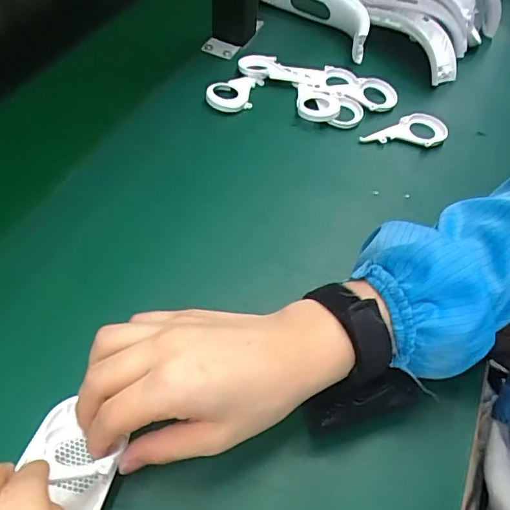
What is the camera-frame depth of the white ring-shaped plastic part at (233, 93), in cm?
50.2
